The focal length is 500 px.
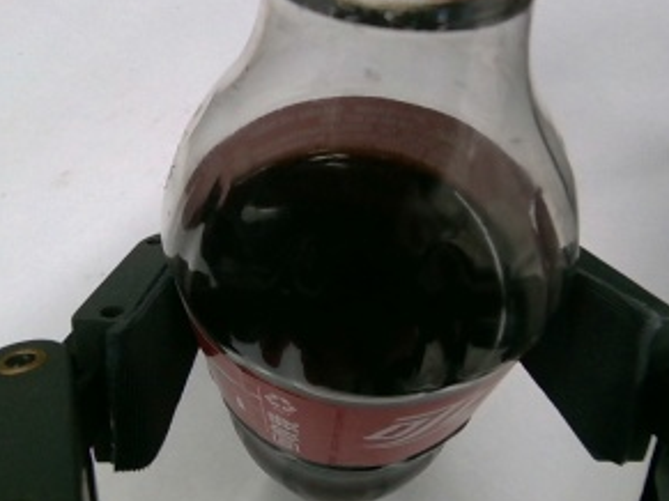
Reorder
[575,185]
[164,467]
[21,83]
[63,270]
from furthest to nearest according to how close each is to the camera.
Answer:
[21,83] > [575,185] > [63,270] > [164,467]

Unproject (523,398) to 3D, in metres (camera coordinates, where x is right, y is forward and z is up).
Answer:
(0.072, 0.191, -0.057)

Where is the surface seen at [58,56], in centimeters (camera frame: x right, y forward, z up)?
(-17.2, 30.5, 12.1)

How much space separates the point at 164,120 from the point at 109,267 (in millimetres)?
98

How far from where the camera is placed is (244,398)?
7.9cm

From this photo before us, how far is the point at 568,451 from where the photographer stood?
18.1cm

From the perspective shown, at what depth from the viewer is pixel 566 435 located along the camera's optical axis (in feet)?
0.603

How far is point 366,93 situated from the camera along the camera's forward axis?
6.0 cm

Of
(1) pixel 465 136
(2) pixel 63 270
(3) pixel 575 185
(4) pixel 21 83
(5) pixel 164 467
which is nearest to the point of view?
(1) pixel 465 136

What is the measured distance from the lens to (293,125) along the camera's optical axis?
0.064 m

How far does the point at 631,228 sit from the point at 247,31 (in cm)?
25.4

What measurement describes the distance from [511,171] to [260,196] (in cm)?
3.3

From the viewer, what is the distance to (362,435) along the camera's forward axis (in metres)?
0.075

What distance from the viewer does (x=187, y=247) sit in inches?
2.90

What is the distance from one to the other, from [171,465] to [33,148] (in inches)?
7.34

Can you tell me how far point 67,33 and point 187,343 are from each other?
12.30 inches

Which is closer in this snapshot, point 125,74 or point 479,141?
point 479,141

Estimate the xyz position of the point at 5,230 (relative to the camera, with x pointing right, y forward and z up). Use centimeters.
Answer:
(-15.3, 22.6, 0.9)

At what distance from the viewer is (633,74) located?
12.20 inches

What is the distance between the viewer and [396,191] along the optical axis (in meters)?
0.062

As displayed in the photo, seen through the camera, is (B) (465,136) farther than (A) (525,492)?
No

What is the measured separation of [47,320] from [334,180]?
18.6 cm
